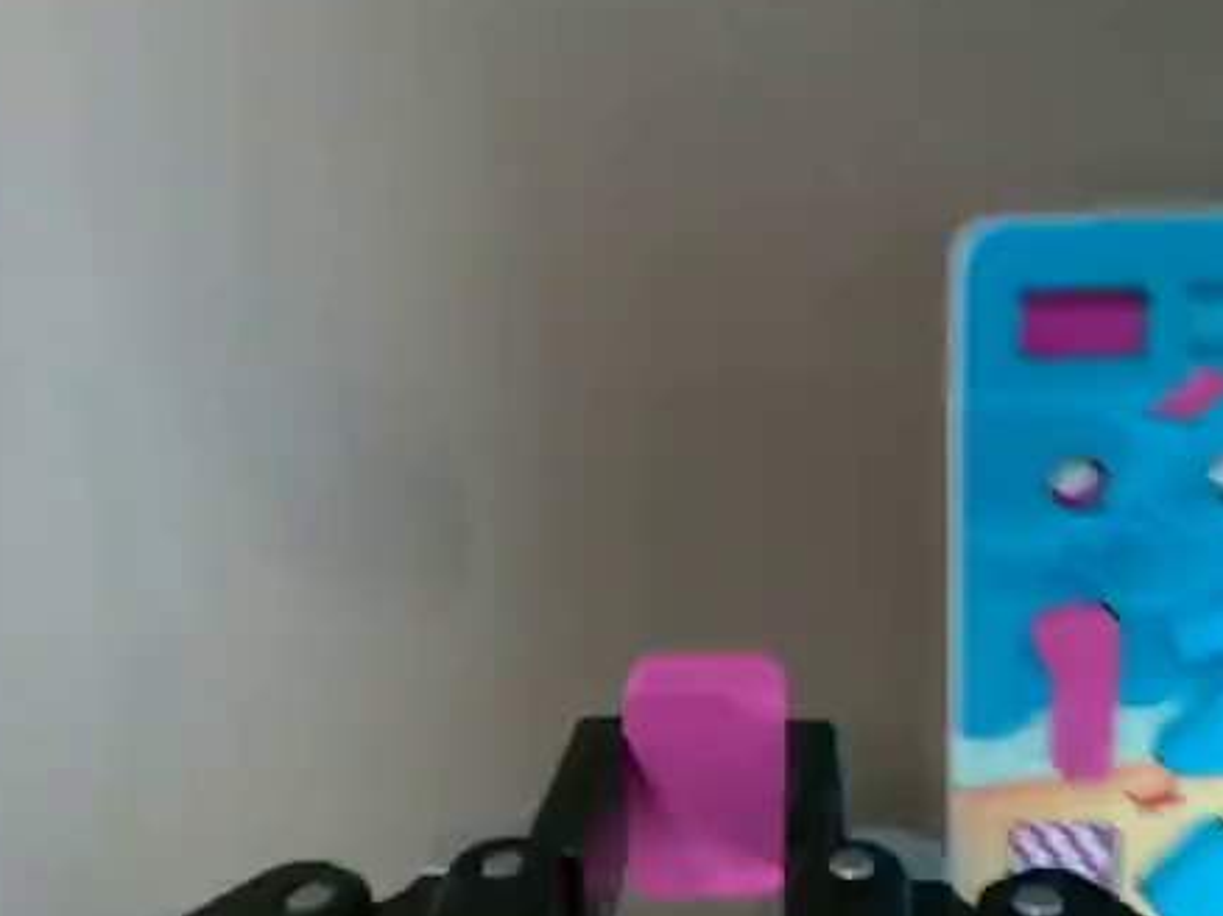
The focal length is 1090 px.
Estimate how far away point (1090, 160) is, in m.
0.21
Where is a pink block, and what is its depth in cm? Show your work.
Location: (702, 719)
Edges: (705, 657), (705, 897)
Size in pixels = 897 - 657 = 240 px
True size ≈ 3.4 cm
Distance from the camera = focal length * true size / size in pixels = 1090 * 3.4 / 240 = 15.4 cm
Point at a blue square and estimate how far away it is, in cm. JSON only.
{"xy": [1213, 892], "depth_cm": 24.2}
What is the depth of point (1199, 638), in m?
0.23
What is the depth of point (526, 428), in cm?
22.7
